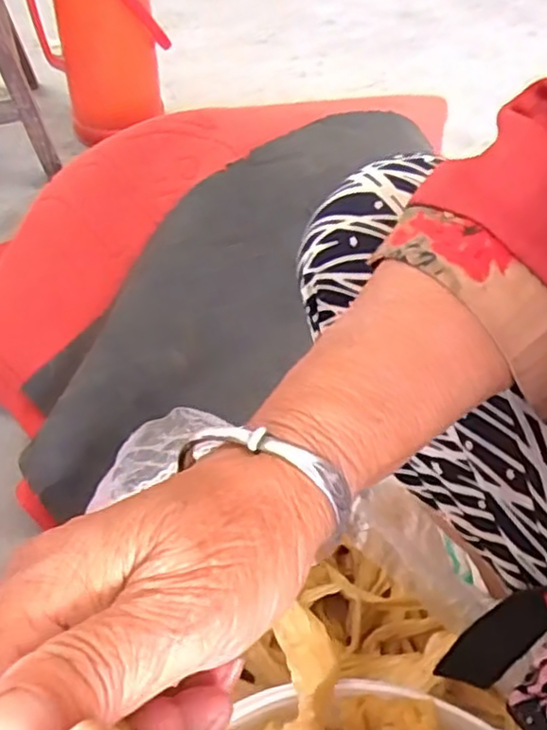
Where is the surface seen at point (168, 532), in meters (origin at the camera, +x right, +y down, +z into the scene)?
(-0.025, 0.040, 0.160)

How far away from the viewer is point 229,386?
66.7cm

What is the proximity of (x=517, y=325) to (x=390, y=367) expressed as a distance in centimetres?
5.7

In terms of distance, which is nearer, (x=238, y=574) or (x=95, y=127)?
(x=238, y=574)

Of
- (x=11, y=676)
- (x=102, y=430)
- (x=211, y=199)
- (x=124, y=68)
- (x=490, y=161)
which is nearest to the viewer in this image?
(x=11, y=676)

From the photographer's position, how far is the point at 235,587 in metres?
0.16

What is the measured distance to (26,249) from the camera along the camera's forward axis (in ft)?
2.42

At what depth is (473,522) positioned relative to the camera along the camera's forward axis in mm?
354

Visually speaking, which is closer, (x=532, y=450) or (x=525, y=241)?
(x=525, y=241)

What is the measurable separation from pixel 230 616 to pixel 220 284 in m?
0.56

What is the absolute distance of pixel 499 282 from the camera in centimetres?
24.4

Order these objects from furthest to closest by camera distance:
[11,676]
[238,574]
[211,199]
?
[211,199] > [238,574] > [11,676]

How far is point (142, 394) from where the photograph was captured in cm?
65.6

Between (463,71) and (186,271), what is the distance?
95.9 centimetres

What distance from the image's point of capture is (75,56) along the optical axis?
1.04m

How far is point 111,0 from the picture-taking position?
0.97 meters

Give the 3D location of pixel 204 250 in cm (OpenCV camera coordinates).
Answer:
(-7.3, -12.2, 69.9)

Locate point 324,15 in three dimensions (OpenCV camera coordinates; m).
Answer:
(0.117, -0.812, 1.535)

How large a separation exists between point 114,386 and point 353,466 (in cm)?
48.3

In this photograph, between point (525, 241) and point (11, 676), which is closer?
point (11, 676)

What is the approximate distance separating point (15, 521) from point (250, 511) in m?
0.60

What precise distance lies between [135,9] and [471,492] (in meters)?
0.95

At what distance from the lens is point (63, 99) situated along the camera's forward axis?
126.2cm
